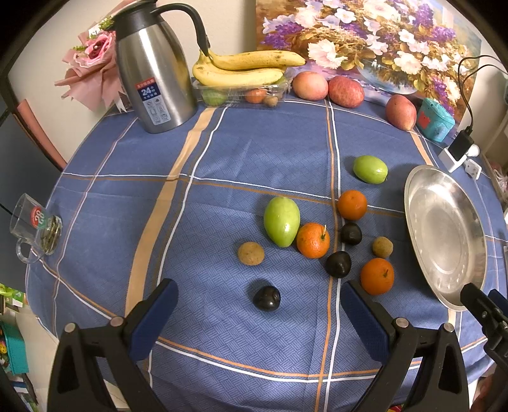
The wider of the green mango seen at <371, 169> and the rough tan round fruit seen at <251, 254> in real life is the green mango.
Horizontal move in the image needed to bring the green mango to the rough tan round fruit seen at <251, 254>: left.
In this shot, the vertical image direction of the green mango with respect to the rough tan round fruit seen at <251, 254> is up.
